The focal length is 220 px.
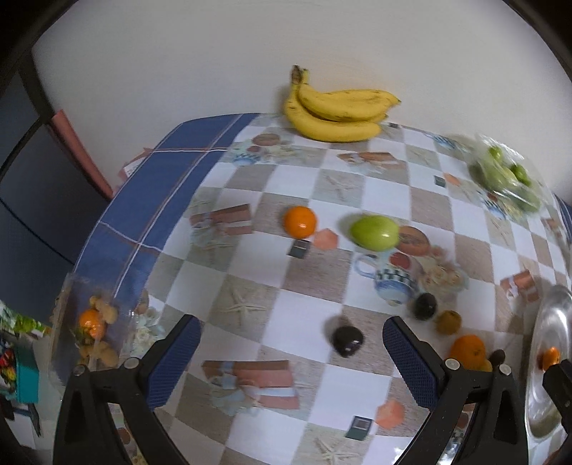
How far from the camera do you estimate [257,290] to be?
0.235m

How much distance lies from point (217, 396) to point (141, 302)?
16.3cm

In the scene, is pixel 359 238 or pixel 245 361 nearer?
pixel 245 361

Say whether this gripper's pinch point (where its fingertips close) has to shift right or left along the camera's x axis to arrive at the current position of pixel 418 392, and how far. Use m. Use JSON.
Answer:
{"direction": "right", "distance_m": 0.052}

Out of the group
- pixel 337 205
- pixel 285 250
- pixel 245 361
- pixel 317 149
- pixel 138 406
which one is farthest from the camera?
pixel 317 149

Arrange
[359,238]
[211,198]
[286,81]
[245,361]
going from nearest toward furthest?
[245,361]
[359,238]
[211,198]
[286,81]

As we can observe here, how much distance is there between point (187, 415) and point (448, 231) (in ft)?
1.268

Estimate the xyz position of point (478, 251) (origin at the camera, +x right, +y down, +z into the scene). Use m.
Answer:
(0.253, 0.000, 0.213)

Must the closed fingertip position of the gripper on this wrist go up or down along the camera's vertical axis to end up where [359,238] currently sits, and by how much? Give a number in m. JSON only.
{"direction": "up", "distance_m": 0.049}

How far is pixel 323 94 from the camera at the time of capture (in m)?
0.311

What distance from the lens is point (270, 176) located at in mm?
316

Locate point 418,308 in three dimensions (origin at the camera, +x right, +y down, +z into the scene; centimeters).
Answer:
(12.8, 5.7, 18.7)

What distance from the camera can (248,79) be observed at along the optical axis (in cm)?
37.7

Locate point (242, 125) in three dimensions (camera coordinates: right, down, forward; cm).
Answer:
(-10.5, -27.9, 41.9)

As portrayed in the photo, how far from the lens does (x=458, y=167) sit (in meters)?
0.289

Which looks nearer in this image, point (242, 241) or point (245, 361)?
point (245, 361)

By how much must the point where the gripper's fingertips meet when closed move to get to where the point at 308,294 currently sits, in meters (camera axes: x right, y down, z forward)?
(0.019, 0.010, 0.095)

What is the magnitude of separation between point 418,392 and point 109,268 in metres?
0.421

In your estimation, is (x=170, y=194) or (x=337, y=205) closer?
(x=337, y=205)

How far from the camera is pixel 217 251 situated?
0.870ft

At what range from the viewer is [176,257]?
0.271 meters

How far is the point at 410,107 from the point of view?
1.063 feet

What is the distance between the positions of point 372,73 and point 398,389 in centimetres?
49.4

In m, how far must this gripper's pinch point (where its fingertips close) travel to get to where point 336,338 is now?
0.079

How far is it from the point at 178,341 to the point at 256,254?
0.585 ft

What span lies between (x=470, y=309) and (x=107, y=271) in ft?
1.737

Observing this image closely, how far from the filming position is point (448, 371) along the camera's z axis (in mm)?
57
